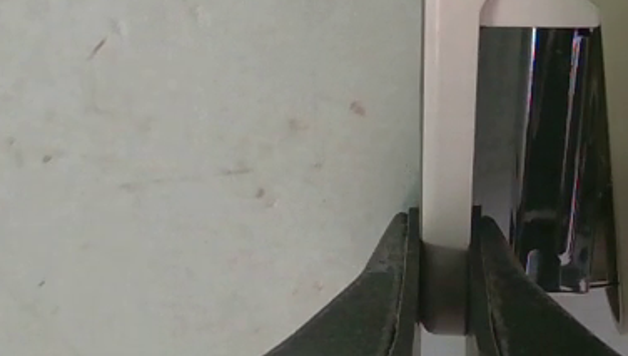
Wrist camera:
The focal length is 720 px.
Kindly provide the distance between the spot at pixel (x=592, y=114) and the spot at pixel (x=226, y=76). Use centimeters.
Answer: 6.5 cm
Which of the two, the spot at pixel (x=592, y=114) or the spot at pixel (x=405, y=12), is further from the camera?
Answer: the spot at pixel (x=405, y=12)
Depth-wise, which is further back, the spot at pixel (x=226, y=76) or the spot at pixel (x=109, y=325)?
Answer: the spot at pixel (x=109, y=325)
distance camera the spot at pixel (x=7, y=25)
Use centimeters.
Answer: 12.8 cm
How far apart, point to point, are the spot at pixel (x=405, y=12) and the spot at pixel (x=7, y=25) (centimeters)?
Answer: 6.7 cm
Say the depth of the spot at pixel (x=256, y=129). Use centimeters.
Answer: 14.0 cm
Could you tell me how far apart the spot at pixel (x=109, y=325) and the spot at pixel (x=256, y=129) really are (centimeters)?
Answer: 5.1 cm
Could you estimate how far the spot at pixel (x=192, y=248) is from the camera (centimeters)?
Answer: 14.9 cm
